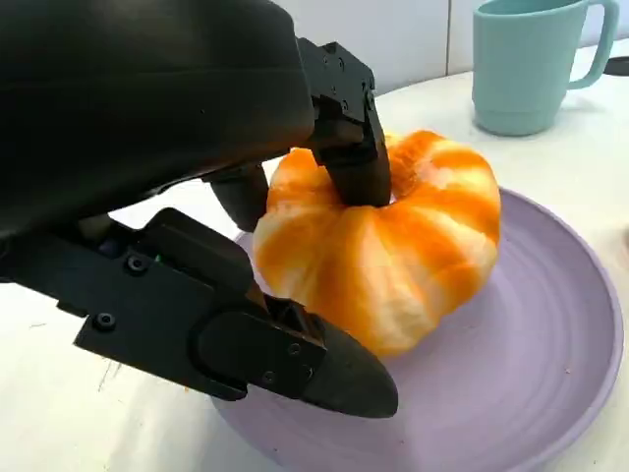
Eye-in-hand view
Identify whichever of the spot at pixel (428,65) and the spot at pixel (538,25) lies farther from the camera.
It's the spot at pixel (428,65).

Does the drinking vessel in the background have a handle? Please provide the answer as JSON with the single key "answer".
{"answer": "yes"}

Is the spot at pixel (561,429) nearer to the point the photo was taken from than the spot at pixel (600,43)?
yep

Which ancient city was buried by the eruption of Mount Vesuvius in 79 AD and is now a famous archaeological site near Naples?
The city was Pompeii.

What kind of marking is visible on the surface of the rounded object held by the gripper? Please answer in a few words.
Orange and cream stripes

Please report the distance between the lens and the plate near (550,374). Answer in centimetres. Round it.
Its depth is about 16 cm.

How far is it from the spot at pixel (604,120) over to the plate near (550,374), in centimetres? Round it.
Estimated: 27 cm.

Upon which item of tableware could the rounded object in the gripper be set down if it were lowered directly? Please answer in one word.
Plate

